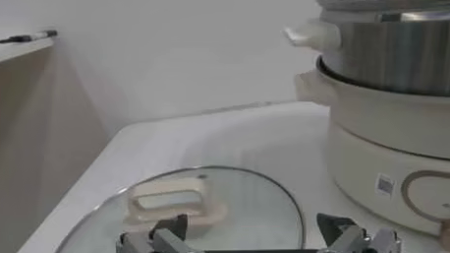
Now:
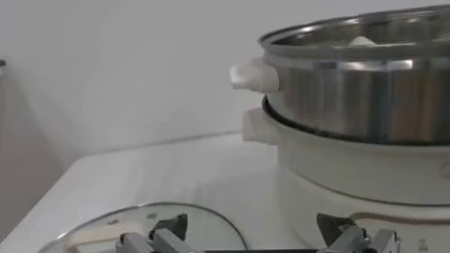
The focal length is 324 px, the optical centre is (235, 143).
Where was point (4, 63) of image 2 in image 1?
[56, 33]
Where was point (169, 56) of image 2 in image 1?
[213, 25]
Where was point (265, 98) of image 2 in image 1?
[320, 59]
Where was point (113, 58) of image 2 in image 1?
[158, 27]
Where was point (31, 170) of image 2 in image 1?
[80, 138]
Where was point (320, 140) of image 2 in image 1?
[385, 95]
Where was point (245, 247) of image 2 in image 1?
[296, 207]
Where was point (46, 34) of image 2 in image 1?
[95, 4]
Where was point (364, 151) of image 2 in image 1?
[432, 105]
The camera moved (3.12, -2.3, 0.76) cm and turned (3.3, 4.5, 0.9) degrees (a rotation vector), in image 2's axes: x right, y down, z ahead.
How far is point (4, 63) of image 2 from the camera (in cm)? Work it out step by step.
Match in image 1: (56, 33)
Lens distortion: small
With the camera's turn undone = (56, 33) rotated by (-3.3, -4.5, -0.9) degrees = (23, 52)
Disparity in x = 23 - 4 = 19 px
Pixels from centre = 23 - 235 = -212 px
Depth = (focal length * move right - pixels from centre * move ahead) / disparity = (324 * 3.12 - (-212) * 0.76) / 19 = (1010.88 - (-161.12)) / 19 = 1172 / 19 = 61.7 cm
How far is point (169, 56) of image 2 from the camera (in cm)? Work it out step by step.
Match in image 1: (213, 25)
Lens distortion: small
With the camera's turn undone = (213, 25) rotated by (-3.3, -4.5, -0.9) degrees = (186, 45)
Disparity in x = 186 - 169 = 17 px
Pixels from centre = 186 - 235 = -49 px
Depth = (focal length * move right - pixels from centre * move ahead) / disparity = (324 * 3.12 - (-49) * 0.76) / 17 = (1010.88 - (-37.24)) / 17 = 1048.12 / 17 = 61.7 cm
